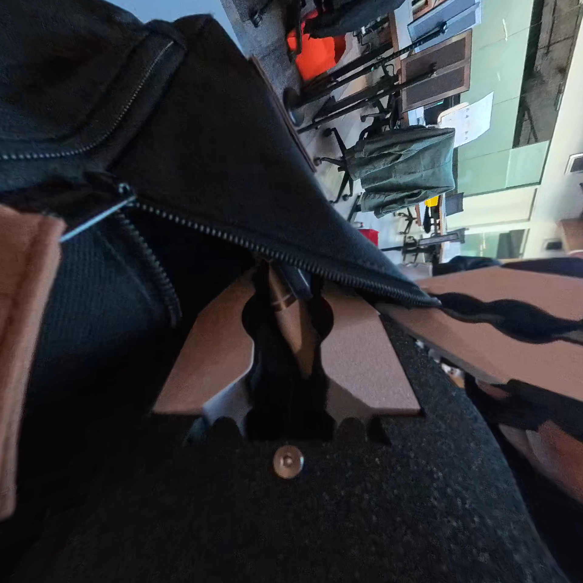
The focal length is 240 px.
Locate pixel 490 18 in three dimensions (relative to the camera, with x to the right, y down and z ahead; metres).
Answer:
(3.149, -4.310, 3.864)

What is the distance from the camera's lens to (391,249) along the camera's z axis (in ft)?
13.296

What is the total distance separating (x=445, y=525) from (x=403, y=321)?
9.3 centimetres

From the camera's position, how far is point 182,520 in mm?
42

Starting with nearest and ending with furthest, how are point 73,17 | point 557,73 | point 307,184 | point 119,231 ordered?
point 119,231 → point 307,184 → point 73,17 → point 557,73

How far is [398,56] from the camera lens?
1.430m

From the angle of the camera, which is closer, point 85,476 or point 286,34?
point 85,476

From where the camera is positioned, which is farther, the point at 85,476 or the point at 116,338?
the point at 116,338

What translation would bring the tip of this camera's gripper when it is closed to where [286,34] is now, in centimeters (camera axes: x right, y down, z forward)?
(-3.6, -183.8, 160.8)

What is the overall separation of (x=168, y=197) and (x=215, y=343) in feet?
0.158

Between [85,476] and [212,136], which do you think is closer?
[85,476]

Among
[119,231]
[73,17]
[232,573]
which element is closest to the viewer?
[232,573]

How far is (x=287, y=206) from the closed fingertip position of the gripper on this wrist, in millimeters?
72

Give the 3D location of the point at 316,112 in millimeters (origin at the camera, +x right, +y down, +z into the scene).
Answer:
(224, -1576, 2157)

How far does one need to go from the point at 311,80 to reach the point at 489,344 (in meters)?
2.510

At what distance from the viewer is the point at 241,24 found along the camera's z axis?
141.7cm

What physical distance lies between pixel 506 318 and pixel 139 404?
0.554 ft

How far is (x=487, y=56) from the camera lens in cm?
418.4

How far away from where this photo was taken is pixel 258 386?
0.233ft

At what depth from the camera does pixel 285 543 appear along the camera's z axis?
0.040m

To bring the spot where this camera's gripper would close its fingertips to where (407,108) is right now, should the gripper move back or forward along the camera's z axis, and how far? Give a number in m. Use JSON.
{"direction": "forward", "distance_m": 1.222}

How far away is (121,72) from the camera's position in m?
0.088

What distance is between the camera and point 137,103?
8.3 cm

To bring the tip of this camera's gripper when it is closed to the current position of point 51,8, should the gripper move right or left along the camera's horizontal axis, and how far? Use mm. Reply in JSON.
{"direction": "left", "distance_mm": 103}

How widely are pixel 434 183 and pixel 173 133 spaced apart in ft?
7.203

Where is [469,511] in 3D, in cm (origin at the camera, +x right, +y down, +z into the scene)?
(3.2, 3.9, 4.3)

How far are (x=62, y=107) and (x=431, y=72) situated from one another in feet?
5.712
